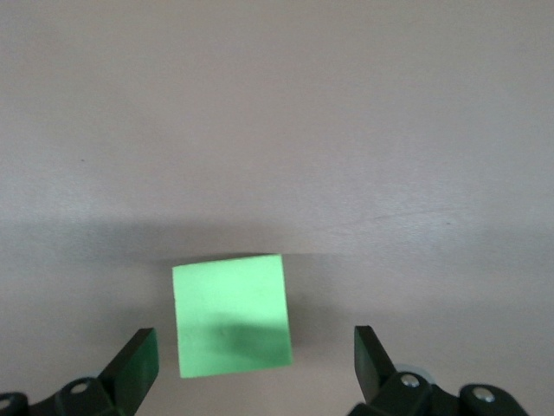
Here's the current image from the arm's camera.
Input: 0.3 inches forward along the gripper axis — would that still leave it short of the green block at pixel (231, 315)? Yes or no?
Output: Yes.
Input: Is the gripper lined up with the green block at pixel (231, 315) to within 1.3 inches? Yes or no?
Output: Yes.
